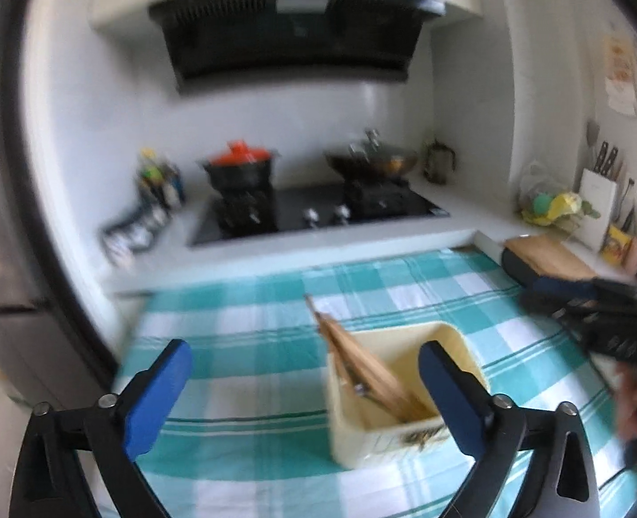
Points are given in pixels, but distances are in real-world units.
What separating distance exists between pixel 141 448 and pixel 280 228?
675 mm

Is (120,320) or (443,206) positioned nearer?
(120,320)

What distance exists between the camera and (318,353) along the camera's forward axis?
433 mm

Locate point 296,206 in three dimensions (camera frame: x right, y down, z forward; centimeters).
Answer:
(-7.0, -16.7, 85.7)

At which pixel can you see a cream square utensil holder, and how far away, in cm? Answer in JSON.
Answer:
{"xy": [399, 397], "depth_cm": 28.2}

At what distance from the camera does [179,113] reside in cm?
86.1

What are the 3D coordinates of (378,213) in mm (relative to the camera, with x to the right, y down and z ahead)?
(177, -133, 785)

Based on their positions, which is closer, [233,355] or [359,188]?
[233,355]

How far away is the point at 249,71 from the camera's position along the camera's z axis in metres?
0.771

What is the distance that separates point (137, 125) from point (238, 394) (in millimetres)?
1017

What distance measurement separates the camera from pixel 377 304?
530 mm

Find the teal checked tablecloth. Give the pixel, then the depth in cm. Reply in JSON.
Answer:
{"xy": [257, 326], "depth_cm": 48.9}

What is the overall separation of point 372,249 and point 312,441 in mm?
454

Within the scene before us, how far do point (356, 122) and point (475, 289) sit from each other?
815 millimetres

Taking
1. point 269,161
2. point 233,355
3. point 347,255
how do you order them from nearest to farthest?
point 233,355
point 347,255
point 269,161

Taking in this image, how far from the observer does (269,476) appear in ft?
0.829

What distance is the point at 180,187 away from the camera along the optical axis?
951 mm

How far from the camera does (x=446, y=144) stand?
1032 mm

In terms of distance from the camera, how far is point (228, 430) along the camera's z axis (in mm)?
308
